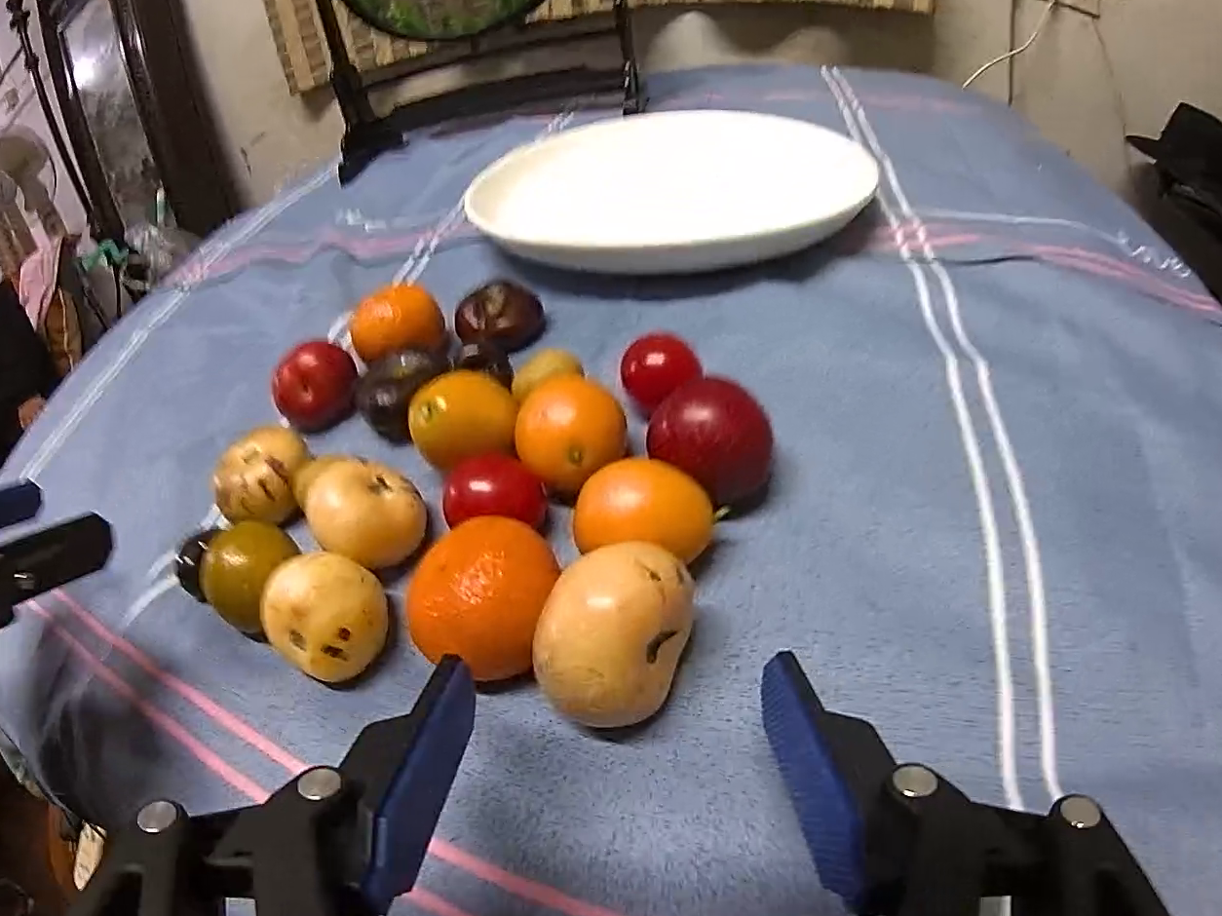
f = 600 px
(1) Given the location of the large tan fruit at pixel (614, 631), what camera-frame translation (left/right, up/down, forward/back) would bring the big orange at pixel (482, 592) to it? In millimeters, please. No need to be exact.
Solution: 33 to the right, 6 down, 17 back
(2) Is the large tan fruit at pixel (614, 631) narrower than a width of 60 mm? True or false?
Solution: True
